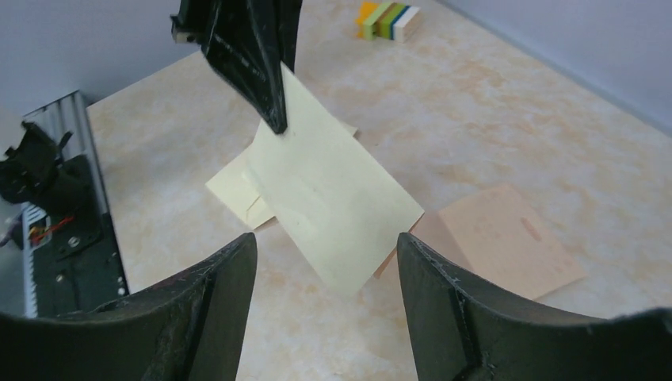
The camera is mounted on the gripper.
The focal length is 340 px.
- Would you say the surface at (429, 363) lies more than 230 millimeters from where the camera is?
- No.
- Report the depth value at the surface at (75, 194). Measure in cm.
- 52.3 centimeters.
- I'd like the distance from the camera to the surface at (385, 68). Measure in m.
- 0.601 meters.
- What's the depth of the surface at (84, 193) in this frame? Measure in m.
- 0.539 meters.
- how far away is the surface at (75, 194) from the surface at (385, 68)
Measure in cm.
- 54.2 centimeters.
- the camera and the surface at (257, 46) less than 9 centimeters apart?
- No.
